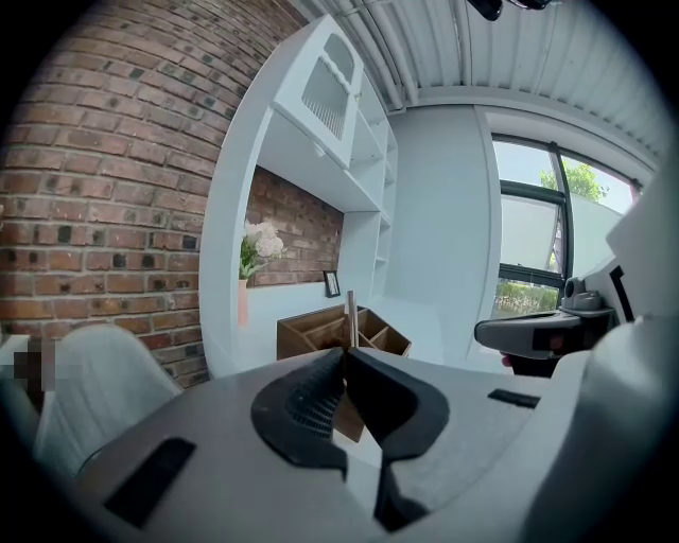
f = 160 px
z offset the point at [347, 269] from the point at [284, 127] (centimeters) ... 63.8
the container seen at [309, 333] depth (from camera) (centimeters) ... 20.5
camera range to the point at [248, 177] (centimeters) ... 23.1
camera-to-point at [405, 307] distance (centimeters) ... 88.2
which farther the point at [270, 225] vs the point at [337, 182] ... point at [337, 182]
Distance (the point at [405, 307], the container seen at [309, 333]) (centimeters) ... 80.8
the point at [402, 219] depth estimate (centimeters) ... 124.7
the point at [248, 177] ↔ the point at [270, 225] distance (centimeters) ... 19.4
